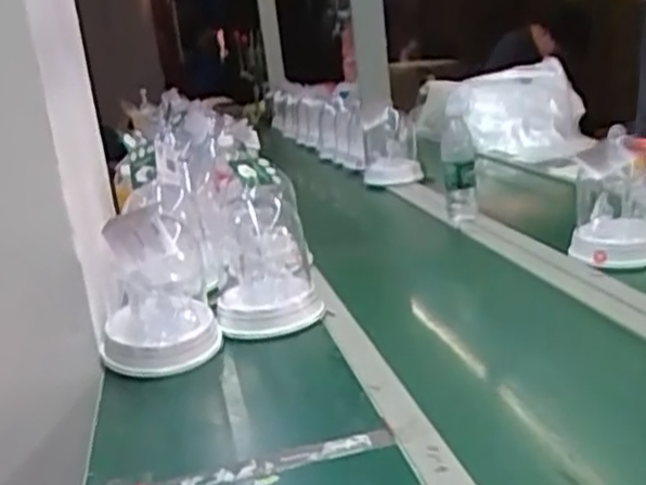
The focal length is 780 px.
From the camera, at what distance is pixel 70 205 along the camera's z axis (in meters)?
1.00

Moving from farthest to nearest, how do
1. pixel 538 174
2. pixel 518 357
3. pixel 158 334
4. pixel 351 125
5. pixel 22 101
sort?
1. pixel 351 125
2. pixel 538 174
3. pixel 518 357
4. pixel 158 334
5. pixel 22 101

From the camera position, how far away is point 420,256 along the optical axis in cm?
146.1

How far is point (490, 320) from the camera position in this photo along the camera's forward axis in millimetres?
1467

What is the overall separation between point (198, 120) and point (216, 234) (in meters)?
0.82

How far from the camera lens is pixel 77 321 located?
0.97 meters

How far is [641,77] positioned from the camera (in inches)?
107.18

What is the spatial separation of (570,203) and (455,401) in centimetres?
58.9

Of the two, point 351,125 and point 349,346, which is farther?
point 351,125

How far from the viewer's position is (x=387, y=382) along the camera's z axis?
0.89m

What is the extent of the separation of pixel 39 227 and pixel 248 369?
0.31 meters

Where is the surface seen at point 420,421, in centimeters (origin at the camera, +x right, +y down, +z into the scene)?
(10.0, 18.4, 80.3)

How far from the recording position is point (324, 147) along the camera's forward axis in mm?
2588

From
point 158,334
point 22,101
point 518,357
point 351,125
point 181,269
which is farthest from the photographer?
point 351,125

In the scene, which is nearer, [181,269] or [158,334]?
[158,334]

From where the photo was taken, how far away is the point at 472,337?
5.147 ft

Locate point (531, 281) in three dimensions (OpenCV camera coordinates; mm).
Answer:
(333, 62, 1240)

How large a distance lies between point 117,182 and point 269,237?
577 millimetres

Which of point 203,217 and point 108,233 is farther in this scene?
point 203,217

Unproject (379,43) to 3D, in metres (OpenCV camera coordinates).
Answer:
(0.163, -0.567, 2.242)

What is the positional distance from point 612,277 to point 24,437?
2.784 feet

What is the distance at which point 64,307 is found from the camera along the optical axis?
96.3 centimetres

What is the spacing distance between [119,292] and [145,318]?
0.05m
